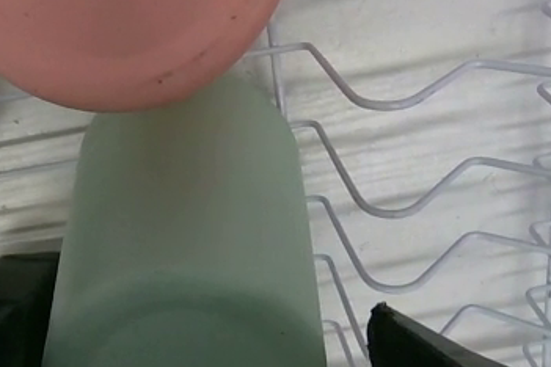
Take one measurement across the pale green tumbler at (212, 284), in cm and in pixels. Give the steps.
True span ≈ 5.7 cm
Endpoints: (54, 303), (315, 272)
Apparent span = √((315 − 54)² + (303 − 272)²) = 263 px
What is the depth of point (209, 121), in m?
0.17
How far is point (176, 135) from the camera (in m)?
0.16
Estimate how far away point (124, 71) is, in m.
0.10
